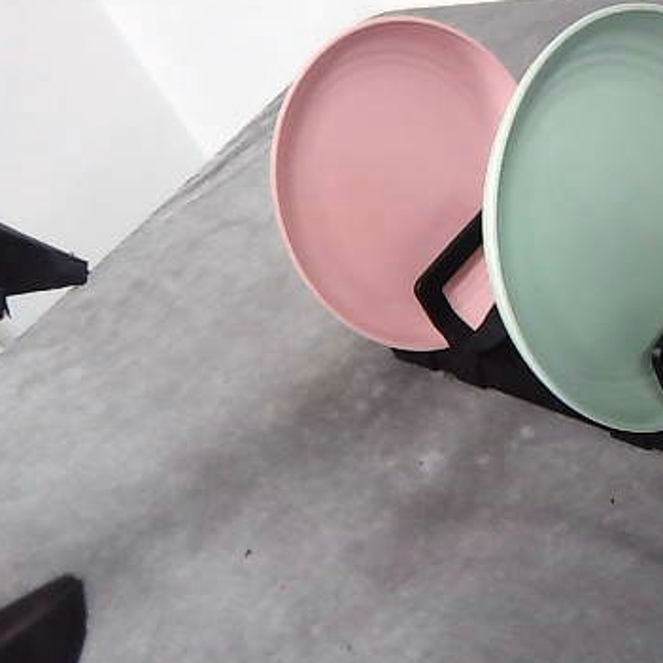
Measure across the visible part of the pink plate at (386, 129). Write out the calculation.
True span ≈ 18.5 cm
Edges: (338, 316), (419, 19)
Span in pixels = √((419 - 338)² + (316 - 19)²) = 308 px
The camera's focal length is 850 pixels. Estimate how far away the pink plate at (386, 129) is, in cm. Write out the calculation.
Distance from the camera = focal length × true span / span in pixels = 850 × 18.5 / 308 = 51.1 cm
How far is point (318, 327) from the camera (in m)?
0.660
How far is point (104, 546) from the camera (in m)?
0.595
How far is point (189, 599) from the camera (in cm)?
52.4
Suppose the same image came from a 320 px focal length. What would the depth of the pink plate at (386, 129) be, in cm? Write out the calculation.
Distance from the camera = focal length × true span / span in pixels = 320 × 18.5 / 308 = 19.2 cm
